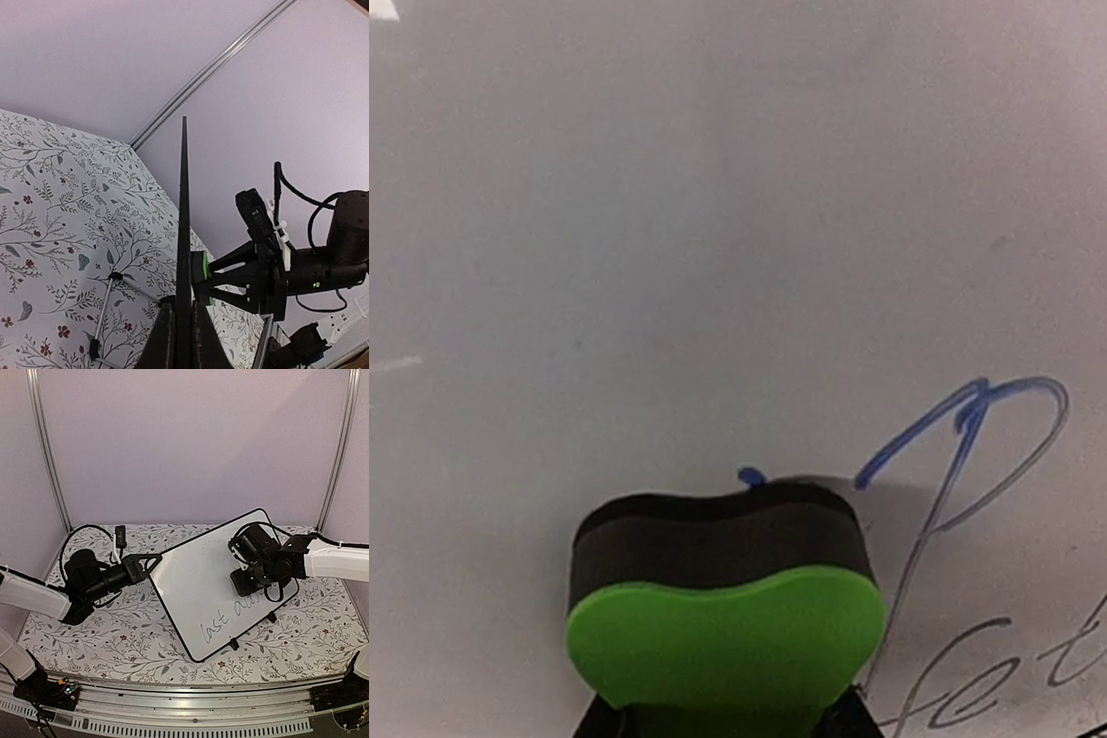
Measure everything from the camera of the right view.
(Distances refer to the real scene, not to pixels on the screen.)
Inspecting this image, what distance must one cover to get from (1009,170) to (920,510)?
0.052 metres

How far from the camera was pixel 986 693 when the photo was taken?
0.139 metres

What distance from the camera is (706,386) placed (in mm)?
75

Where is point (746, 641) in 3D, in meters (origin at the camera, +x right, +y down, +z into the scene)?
(0.001, 0.032, 0.071)

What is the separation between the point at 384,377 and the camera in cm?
6.6

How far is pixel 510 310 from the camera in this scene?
0.065 m

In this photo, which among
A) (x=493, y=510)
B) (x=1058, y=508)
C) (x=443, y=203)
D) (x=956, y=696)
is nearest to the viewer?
(x=443, y=203)

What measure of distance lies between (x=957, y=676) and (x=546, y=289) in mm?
122

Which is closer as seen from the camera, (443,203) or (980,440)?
(443,203)

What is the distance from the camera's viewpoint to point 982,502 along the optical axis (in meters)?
0.097

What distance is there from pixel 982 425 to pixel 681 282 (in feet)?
0.158

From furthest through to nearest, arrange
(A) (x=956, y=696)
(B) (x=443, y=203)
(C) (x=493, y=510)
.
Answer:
(A) (x=956, y=696)
(C) (x=493, y=510)
(B) (x=443, y=203)

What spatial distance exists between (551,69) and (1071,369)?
7.8 centimetres

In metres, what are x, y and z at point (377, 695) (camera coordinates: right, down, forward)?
(-0.067, 0.062, 0.098)

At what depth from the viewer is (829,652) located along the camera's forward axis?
73 millimetres

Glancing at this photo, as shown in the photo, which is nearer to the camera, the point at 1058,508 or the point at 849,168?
the point at 849,168

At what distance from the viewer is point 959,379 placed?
0.268 ft

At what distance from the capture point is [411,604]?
3.38 inches

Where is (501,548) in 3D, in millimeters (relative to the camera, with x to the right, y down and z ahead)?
(-32, 25, 83)

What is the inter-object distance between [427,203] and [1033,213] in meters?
0.068

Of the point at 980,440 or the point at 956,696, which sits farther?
the point at 956,696

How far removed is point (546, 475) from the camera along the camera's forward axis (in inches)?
3.05

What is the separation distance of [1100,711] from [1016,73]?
0.213m
